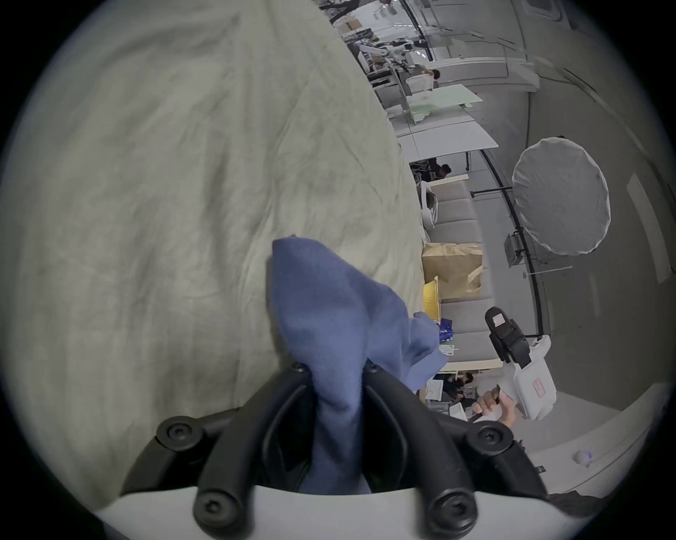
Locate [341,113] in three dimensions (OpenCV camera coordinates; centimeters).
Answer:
(0.5, -21.9, 22.1)

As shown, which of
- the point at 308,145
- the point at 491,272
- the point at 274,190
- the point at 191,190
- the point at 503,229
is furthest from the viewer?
the point at 503,229

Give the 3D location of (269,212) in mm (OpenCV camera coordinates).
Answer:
(-37, -32, 103)

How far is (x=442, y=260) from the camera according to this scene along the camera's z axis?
2.286ft

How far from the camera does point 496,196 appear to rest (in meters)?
6.328

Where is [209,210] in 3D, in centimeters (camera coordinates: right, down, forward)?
(-5.4, -2.6, 7.0)

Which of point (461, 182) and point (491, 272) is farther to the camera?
point (461, 182)

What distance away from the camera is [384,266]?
0.279 m

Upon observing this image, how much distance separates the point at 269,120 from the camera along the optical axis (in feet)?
0.337

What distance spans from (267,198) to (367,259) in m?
0.144

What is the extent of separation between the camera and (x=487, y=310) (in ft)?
0.953

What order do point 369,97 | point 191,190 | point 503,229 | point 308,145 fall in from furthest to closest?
1. point 503,229
2. point 369,97
3. point 308,145
4. point 191,190

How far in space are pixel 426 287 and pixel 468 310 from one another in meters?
0.412

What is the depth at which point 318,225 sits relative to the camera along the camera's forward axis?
14.4 centimetres

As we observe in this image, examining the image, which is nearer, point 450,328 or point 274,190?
point 274,190

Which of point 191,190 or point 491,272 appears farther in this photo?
point 491,272

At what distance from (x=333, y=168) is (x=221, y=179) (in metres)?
0.128

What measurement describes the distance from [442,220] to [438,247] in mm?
467

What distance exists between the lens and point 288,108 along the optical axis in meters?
0.120

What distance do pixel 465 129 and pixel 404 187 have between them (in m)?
3.134

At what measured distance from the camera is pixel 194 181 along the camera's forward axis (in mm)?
63

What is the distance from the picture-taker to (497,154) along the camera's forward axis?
17.283ft

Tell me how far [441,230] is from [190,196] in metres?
1.231
